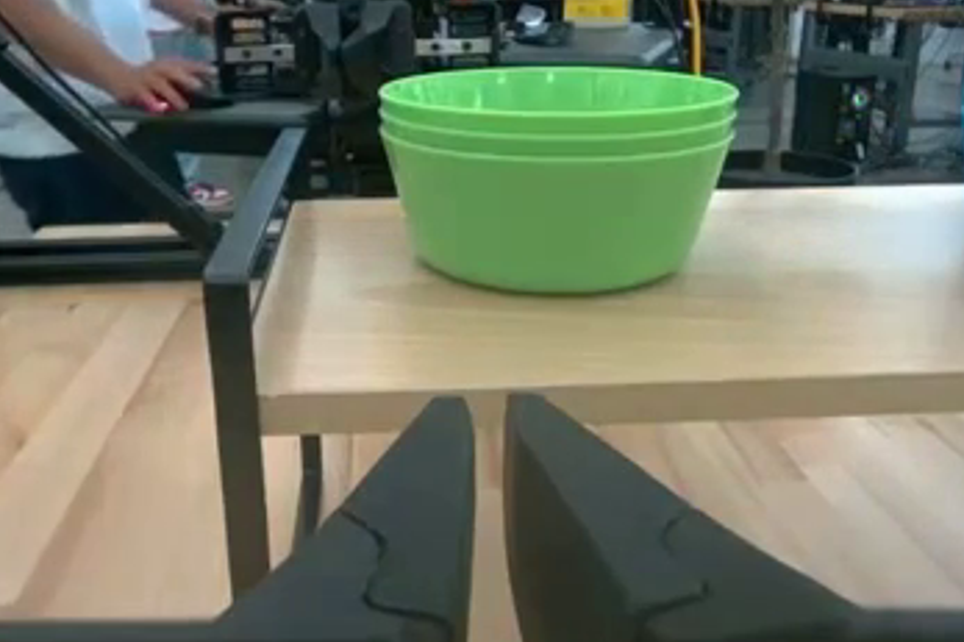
Are the gripper and the top green bowl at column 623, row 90 aligned to within 1 inch? (Y/N)
N
The top green bowl: still ahead of the fingertips after they advance 20 inches in the direction they face? (Y/N)
N
